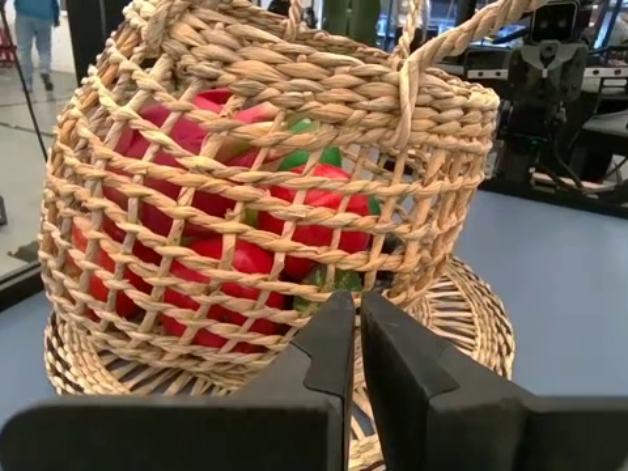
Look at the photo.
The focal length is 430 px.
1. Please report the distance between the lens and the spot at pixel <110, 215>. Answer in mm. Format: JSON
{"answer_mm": 240}
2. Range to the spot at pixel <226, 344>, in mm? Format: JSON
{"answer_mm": 250}
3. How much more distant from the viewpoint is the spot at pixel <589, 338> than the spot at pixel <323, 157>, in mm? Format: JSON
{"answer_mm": 138}
